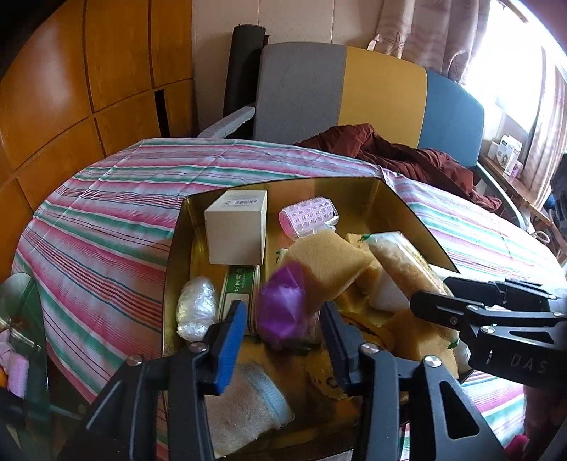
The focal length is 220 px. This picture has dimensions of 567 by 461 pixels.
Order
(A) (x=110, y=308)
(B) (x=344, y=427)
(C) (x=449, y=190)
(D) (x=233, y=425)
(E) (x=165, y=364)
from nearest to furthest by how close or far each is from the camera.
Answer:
(E) (x=165, y=364) → (D) (x=233, y=425) → (B) (x=344, y=427) → (A) (x=110, y=308) → (C) (x=449, y=190)

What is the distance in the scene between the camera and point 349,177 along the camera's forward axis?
0.28 meters

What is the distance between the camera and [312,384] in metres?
0.16

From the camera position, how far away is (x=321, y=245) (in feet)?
0.61

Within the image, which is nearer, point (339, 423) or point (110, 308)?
point (339, 423)

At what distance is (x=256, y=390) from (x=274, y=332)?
43 mm

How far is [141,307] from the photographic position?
0.652 feet

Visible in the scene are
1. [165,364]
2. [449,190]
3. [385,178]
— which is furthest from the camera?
[449,190]

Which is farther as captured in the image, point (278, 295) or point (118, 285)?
point (118, 285)

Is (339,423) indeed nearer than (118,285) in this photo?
Yes

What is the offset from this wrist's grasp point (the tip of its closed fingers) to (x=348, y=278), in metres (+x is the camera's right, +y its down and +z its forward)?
(0.053, -0.011, 0.038)

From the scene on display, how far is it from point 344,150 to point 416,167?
0.21 m

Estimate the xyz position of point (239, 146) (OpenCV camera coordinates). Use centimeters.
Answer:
(-10.3, -24.3, 47.1)

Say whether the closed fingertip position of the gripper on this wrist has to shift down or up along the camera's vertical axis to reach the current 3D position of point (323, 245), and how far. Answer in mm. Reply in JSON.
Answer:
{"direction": "up", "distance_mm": 38}

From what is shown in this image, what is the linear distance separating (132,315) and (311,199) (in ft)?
0.84

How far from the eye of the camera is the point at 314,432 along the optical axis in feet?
0.42

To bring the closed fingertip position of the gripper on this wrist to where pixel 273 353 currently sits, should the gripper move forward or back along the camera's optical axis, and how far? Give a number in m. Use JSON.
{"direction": "forward", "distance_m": 0.046}

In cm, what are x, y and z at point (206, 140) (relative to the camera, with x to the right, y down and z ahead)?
(-20.2, -28.7, 50.5)

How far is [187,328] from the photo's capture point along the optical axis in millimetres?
151

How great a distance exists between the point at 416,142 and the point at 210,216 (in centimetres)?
98.5

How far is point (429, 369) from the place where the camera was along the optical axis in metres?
0.06

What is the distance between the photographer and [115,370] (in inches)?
5.71

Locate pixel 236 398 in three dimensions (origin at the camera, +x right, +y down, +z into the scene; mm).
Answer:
(-29, 95, 113)

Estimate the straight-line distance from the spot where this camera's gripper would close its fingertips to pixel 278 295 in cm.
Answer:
1.3

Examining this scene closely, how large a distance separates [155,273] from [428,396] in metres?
0.27

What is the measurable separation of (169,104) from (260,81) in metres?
0.50

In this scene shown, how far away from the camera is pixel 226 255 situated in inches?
7.55
